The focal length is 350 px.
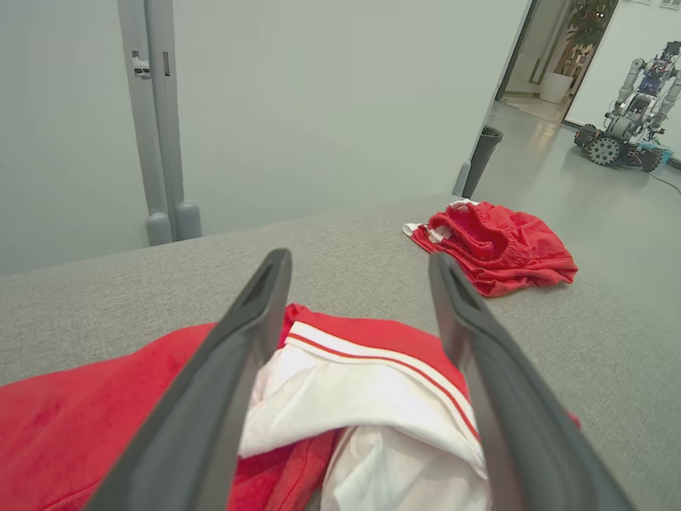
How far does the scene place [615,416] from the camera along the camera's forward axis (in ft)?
0.883

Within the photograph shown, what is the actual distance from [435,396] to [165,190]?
576 millimetres

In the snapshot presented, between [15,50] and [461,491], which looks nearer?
[461,491]

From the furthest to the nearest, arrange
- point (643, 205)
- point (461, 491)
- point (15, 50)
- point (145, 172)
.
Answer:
point (643, 205), point (145, 172), point (15, 50), point (461, 491)

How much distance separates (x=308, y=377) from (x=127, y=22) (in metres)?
0.512

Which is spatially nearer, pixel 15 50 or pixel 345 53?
pixel 15 50

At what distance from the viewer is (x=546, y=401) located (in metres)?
0.060

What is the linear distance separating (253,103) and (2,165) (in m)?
0.364

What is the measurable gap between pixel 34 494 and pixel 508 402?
176 mm

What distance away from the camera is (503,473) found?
0.058 meters

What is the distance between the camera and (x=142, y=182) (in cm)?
55.7

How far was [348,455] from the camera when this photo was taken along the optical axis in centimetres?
15.2

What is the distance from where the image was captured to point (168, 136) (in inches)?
21.60

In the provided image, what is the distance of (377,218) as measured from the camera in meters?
0.475

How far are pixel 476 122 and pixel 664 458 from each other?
3.241ft

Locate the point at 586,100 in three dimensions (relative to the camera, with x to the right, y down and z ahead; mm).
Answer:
(2423, -1531, 3255)

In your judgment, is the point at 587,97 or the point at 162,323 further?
the point at 587,97

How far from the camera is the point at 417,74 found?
2.616 ft

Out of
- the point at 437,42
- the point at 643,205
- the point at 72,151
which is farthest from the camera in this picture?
the point at 643,205

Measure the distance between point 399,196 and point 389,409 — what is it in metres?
0.901

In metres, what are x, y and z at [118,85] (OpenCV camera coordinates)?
(-0.304, -0.233, 0.465)

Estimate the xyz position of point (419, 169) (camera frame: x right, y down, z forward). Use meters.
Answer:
(0.231, -0.253, 1.004)

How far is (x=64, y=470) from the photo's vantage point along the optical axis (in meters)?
0.141
